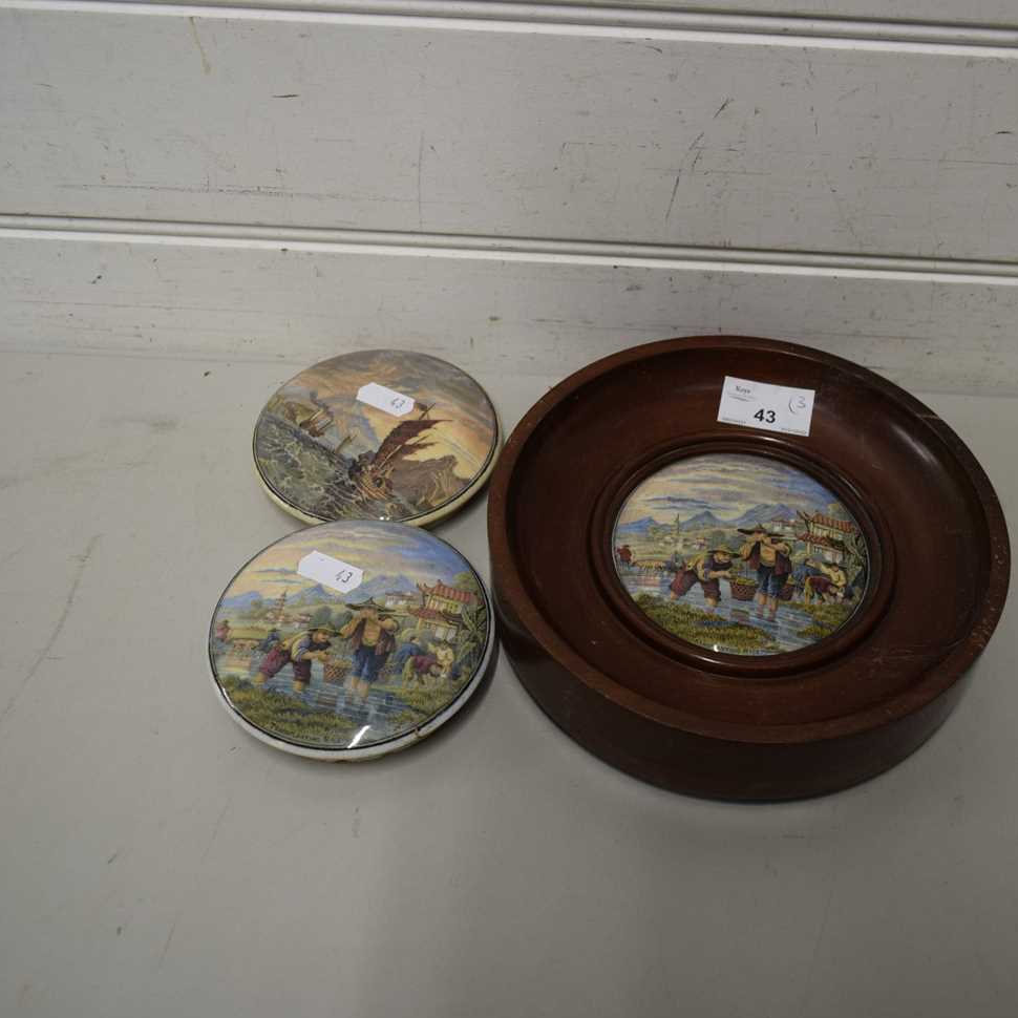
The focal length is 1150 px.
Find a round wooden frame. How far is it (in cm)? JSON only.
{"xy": [742, 695], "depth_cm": 39.8}
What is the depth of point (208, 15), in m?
0.429
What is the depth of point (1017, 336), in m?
0.513
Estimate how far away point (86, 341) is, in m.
0.537
